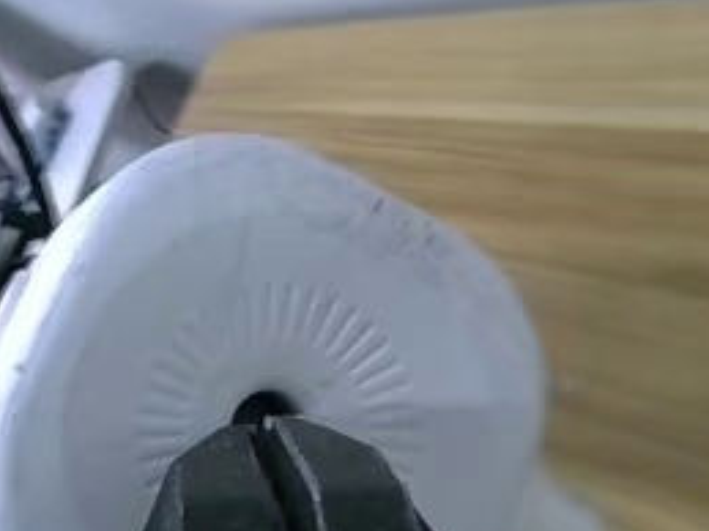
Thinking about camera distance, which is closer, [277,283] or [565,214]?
[277,283]

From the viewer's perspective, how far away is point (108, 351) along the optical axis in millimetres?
105

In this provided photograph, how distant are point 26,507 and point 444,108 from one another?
0.41 meters

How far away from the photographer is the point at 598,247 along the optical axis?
1.297 feet

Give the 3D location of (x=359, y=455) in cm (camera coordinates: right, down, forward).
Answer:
(0.0, 1.5, 8.2)

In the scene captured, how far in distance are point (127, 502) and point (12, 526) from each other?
0.039 feet

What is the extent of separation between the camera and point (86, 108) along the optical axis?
0.89 m

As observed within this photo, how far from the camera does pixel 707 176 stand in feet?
1.22

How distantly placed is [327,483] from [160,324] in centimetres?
3.6

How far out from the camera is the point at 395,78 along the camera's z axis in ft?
1.75

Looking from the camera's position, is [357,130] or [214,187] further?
[357,130]

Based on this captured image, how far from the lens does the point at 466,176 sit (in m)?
0.47

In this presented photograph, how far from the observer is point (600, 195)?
405 millimetres

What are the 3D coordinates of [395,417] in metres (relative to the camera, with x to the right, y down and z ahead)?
(0.004, 0.017, 0.117)

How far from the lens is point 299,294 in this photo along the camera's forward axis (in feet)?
0.37

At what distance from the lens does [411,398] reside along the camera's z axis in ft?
0.39

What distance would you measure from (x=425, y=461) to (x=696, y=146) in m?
0.29

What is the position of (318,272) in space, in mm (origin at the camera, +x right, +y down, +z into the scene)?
(-4, 1, 115)

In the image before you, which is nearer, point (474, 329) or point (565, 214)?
point (474, 329)

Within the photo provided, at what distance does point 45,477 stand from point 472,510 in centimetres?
4.8

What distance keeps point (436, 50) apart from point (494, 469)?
0.41 m
